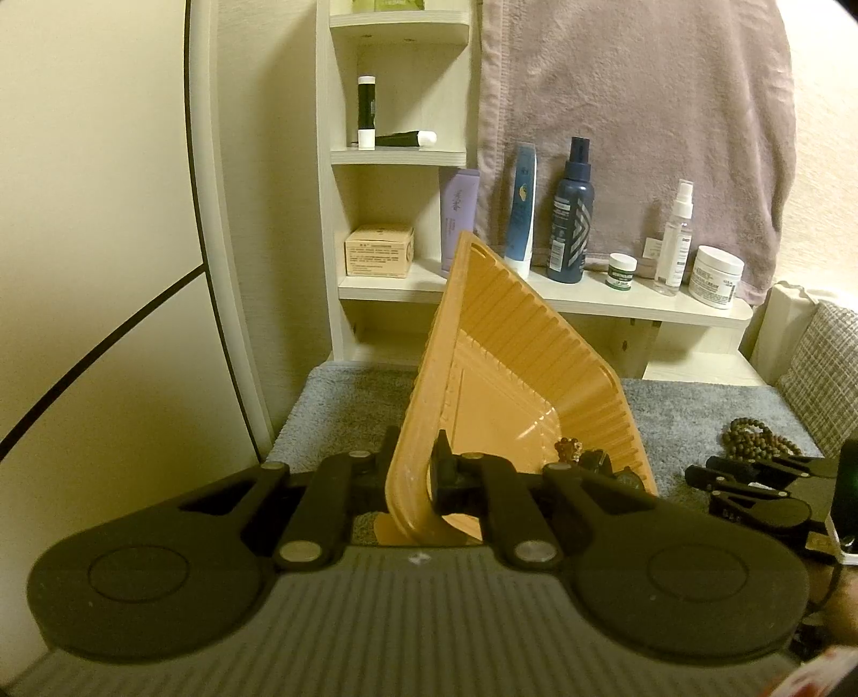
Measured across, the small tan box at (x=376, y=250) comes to 6.8 cm.
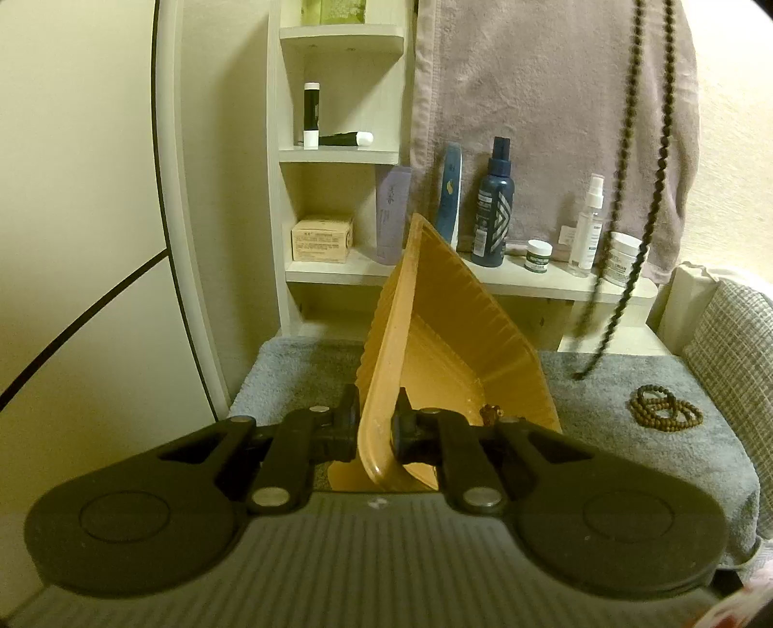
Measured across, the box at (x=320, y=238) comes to 6.9 cm.
